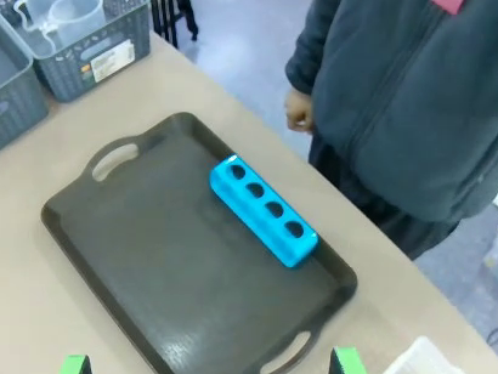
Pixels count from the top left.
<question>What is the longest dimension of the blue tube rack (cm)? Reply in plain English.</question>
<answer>Measured along its longest side, the blue tube rack is about 17.4 cm.</answer>
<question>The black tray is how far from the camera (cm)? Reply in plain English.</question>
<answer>The z-distance from the camera to the black tray is 58.9 cm.</answer>
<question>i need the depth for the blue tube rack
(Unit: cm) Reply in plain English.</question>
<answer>The depth of the blue tube rack is 57.7 cm.</answer>
